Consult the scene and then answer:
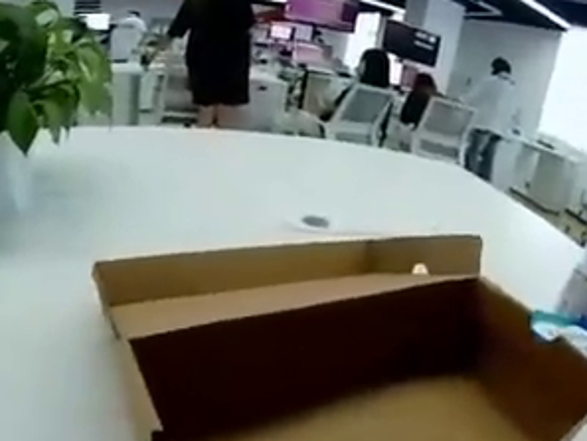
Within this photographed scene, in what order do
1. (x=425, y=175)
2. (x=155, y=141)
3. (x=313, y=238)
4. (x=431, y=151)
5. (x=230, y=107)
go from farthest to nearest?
(x=431, y=151), (x=230, y=107), (x=425, y=175), (x=155, y=141), (x=313, y=238)

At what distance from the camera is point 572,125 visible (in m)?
4.410

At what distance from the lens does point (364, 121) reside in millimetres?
2756

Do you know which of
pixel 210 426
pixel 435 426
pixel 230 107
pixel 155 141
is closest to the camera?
pixel 210 426

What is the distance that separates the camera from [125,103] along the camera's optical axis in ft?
9.618

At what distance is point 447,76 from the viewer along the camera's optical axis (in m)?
6.296

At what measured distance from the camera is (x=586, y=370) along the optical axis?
0.781 ft

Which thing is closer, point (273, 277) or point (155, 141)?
point (273, 277)

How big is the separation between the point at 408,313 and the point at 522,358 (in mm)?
108

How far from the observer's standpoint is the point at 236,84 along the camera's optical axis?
2833 millimetres

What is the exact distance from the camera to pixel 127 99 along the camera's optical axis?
2936 mm

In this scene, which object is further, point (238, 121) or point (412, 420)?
point (238, 121)

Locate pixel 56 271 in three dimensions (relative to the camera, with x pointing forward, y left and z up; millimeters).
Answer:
(382, 246, -44)

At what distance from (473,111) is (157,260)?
3303mm

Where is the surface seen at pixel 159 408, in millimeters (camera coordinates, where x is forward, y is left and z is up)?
(226, 83, -112)

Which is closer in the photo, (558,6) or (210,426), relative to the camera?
(210,426)

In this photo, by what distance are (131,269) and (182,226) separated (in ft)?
0.604

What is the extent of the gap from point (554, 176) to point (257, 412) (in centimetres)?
479.3

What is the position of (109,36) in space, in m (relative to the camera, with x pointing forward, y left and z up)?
(4.840, 2.372, 2.576)

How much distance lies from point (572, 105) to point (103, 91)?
5656 millimetres

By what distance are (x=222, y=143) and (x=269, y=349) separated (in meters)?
0.770

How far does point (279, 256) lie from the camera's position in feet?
1.357

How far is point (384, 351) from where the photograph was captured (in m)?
0.306
